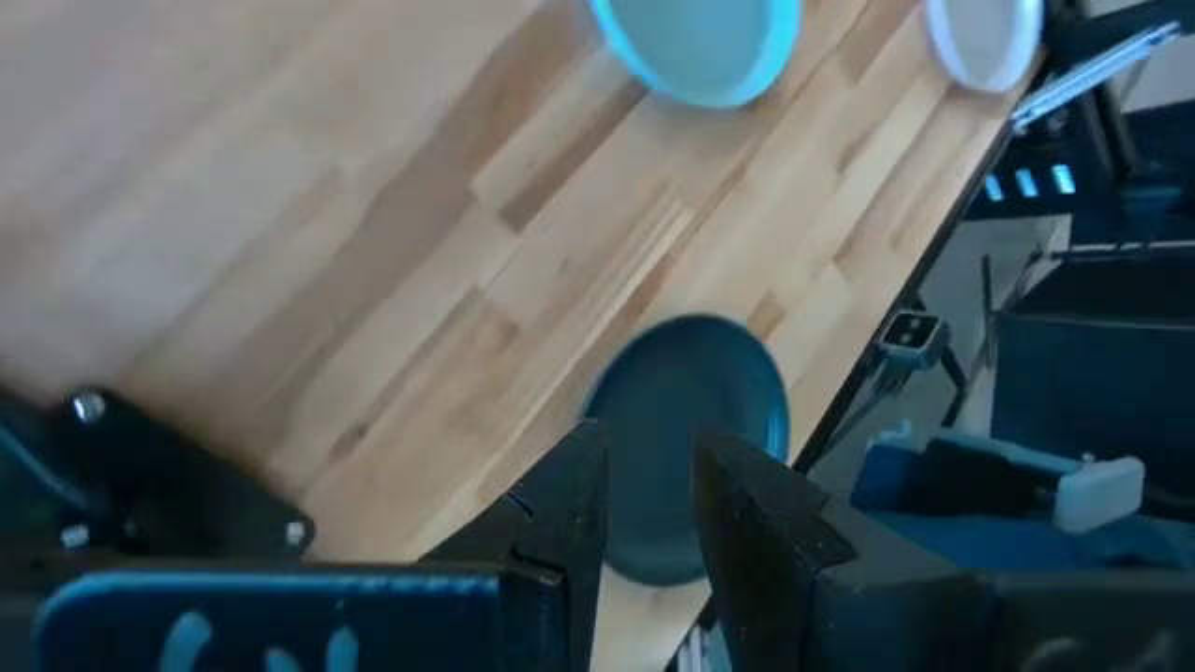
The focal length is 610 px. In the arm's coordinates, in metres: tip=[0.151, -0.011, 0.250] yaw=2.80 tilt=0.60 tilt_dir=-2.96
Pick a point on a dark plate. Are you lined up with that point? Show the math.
Dark plate: at (691, 381)
Going straight down, the gripper lands at: (379, 351)
Offset right in the picture ≈ 0.224 m
Offset up in the picture ≈ -0.033 m
Picture right, in the arm's axes = (cos(yaw), sin(yaw)) = (cos(2.80), sin(2.80)) = (-0.942, 0.335)
Picture up, in the arm's axes = (-sin(yaw), cos(yaw)) = (-0.335, -0.942)
Move = offset right * picture right + offset up * picture up = 0.224 * (-0.942, 0.335) + (-0.033) * (-0.335, -0.942) = (-0.200, 0.106) m
Goal = tip + move = (0.151, -0.011) + (-0.200, 0.106) = (-0.049, 0.095) m
Length of the move = sqrt((-0.200)^2 + 0.106^2) = 0.226 m
Lined up (within 0.02 m)? 0.226 >= 0.02, so no
